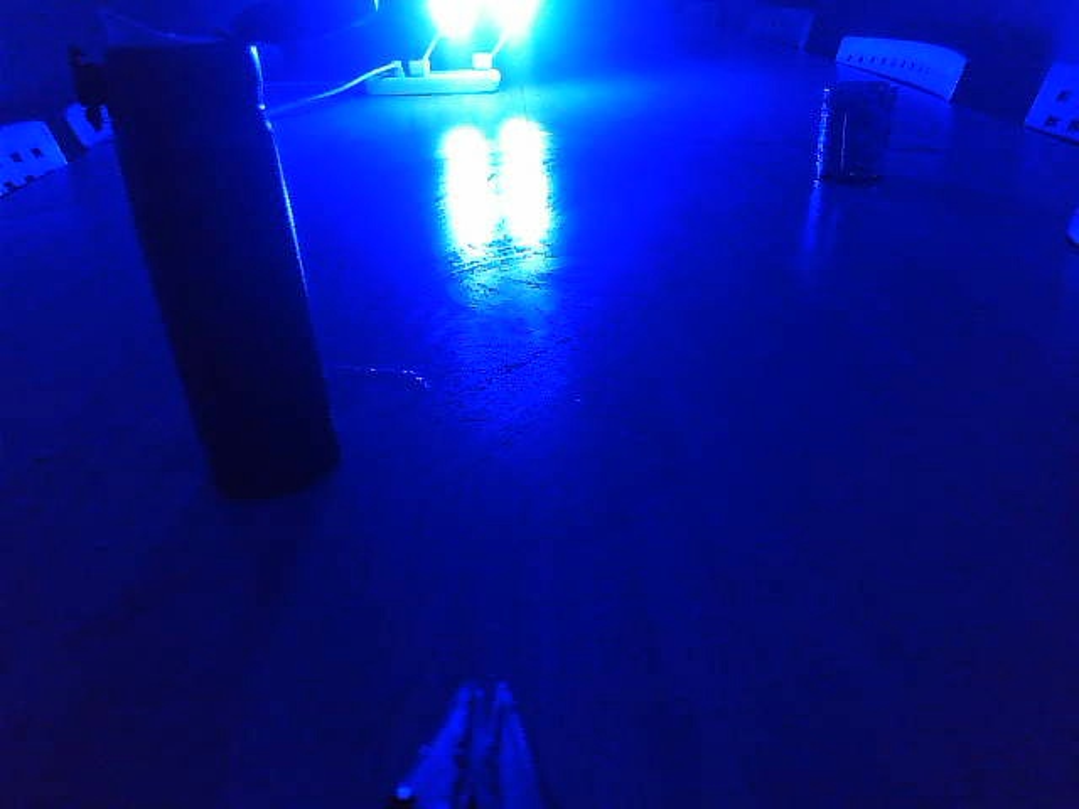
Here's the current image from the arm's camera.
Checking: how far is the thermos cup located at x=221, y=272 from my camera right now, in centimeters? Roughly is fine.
33 cm
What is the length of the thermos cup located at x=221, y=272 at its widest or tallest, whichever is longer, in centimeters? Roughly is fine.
20 cm
